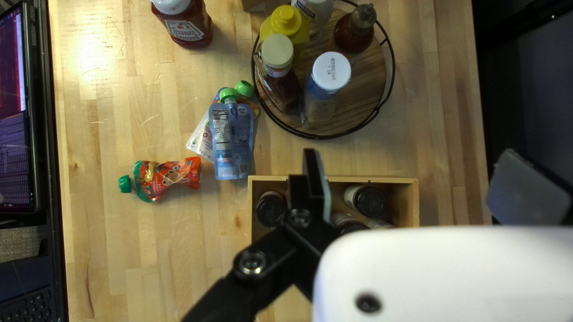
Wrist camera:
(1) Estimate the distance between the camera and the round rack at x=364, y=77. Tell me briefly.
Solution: Depth: 545 mm.
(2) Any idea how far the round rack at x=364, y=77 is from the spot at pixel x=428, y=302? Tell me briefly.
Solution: Roughly 519 mm.
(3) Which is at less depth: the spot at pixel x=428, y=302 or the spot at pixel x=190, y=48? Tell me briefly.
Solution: Closer: the spot at pixel x=428, y=302
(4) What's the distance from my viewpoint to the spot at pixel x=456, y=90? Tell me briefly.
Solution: About 574 mm.
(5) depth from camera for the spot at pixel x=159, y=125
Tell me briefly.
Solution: Close to 554 mm.
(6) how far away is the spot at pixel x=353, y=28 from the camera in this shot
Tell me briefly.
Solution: Approximately 402 mm.
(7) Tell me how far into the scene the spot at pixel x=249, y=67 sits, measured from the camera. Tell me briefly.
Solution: Maybe 562 mm.
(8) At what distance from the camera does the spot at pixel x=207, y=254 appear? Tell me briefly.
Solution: 553 mm from the camera.
